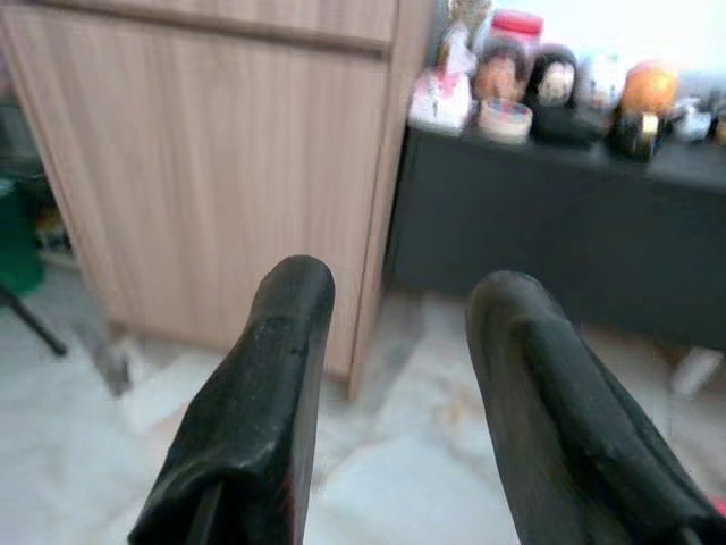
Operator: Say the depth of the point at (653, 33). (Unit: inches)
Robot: about 39.3in
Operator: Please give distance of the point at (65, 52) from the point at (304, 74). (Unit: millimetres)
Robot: about 357mm
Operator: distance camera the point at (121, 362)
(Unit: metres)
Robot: about 1.025m
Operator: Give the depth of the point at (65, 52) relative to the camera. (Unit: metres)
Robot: about 0.657m
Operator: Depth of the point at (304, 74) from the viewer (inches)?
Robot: about 23.8in
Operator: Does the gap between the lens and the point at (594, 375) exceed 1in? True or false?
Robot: true
